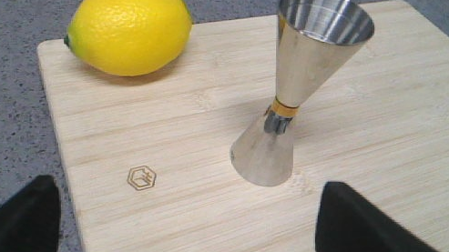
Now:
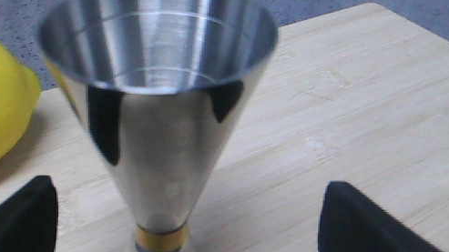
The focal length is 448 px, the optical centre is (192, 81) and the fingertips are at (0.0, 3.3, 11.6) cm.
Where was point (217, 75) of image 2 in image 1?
[336, 39]
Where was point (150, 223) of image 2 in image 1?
[288, 100]
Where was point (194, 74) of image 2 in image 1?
[324, 36]
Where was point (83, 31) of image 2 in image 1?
[291, 5]
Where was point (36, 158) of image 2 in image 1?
[181, 68]
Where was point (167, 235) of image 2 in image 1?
[290, 108]
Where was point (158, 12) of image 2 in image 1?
[320, 6]
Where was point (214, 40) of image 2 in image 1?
[340, 26]
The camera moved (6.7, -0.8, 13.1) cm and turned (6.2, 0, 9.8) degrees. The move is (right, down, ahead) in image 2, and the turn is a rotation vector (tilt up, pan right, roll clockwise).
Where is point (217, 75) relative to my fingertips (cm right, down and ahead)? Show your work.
In image 1: (336, 39)
Lens distortion: small
Corrected for the turn = (336, 39) rotated by (-6.2, 0, -9.8) degrees = (330, 64)
Disparity in x = 330 - 217 = 113 px
Pixels from centre = 330 - 192 = 138 px
Depth = (focal length * move right - pixels from centre * move ahead) / disparity = (448 * 6.7 - 138 * 13.1) / 113 = (3001.6 - 1807.8) / 113 = 1193.8 / 113 = 10.6 cm
Right of the camera = (x - centre x) * depth / focal length = (217 - 192) * 10.6 / 448 = 0.6 cm
Down from the camera = (y - centre y) * depth / focal length = (75 - 81) * 10.6 / 448 = -0.1 cm
Offset = (right, down, depth) - fingertips = (0.6, -0.1, 10.6) - (0.0, 3.3, 11.6) = (0.6, -3.4, -1.0) cm
Would closing now pinch that exact spot? no
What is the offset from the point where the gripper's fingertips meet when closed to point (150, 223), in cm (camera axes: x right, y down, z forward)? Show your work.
In image 1: (288, 100)
Lens distortion: small
Corrected for the turn = (288, 100) rotated by (-6.2, 0, -9.8) degrees = (295, 132)
Disparity in x = 295 - 150 = 145 px
Pixels from centre = 295 - 192 = 103 px
Depth = (focal length * move right - pixels from centre * move ahead) / disparity = (448 * 6.7 - 103 * 13.1) / 145 = (3001.6 - 1349.3) / 145 = 1652.3 / 145 = 11.4 cm
Right of the camera = (x - centre x) * depth / focal length = (150 - 192) * 11.4 / 448 = -1.1 cm
Down from the camera = (y - centre y) * depth / focal length = (223 - 81) * 11.4 / 448 = 3.6 cm
Offset = (right, down, depth) - fingertips = (-1.1, 3.6, 11.4) - (0.0, 3.3, 11.6) = (-1.1, 0.3, -0.2) cm
Would closing now pinch that exact spot? yes
